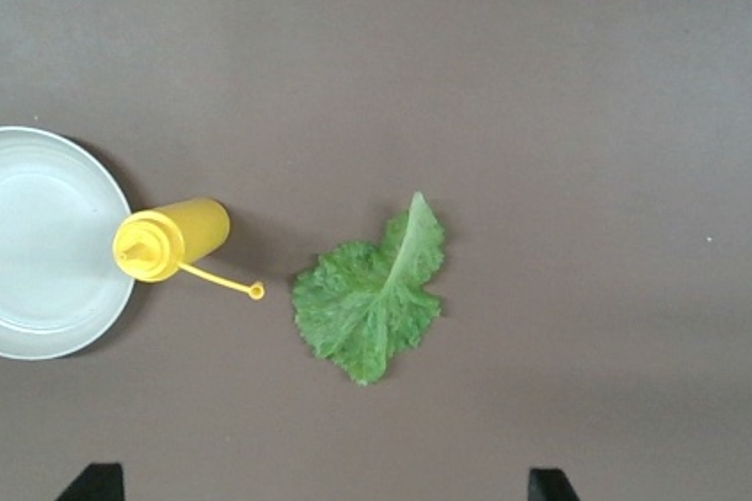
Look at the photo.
### Spin the picture half a turn in its own plane. Which side of the yellow squeeze bottle at (162, 240) is the leaf on then, right or left?
left

### Seen from the wrist camera, if the yellow squeeze bottle at (162, 240) were carried over to a box held by the gripper, which way would the yellow squeeze bottle at (162, 240) move, left or right?
right

